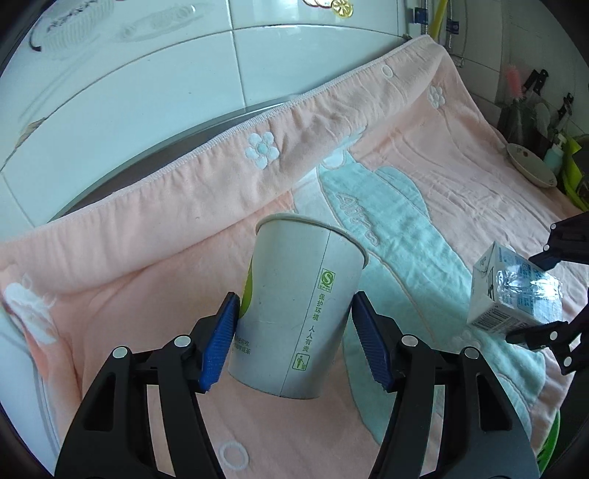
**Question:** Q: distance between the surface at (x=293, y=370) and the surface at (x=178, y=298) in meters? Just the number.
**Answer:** 0.170

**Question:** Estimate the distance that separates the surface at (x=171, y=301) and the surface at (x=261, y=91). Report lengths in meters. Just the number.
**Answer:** 0.268

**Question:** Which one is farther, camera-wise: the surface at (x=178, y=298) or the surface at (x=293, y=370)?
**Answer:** surface at (x=178, y=298)

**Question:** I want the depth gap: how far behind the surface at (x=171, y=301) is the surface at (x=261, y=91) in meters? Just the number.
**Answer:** 0.037

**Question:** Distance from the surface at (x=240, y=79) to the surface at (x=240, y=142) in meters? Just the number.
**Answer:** 0.083

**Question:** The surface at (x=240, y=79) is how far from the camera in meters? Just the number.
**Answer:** 0.216

